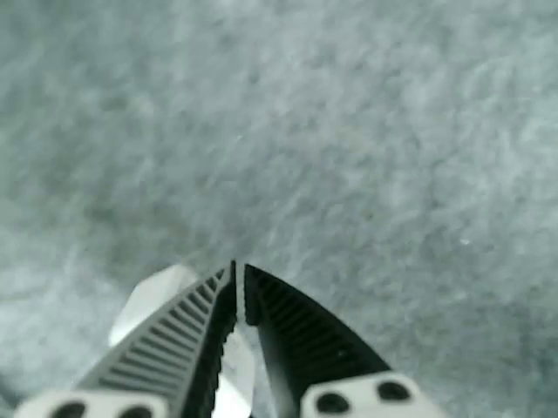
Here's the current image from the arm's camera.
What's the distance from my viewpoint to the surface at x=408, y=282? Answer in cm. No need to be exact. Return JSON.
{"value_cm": 15}

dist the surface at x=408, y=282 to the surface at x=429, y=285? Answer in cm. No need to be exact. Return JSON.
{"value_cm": 1}

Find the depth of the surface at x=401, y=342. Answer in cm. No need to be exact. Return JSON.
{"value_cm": 17}

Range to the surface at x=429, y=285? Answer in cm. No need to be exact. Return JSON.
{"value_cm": 15}

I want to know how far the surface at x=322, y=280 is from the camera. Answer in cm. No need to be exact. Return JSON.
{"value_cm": 15}

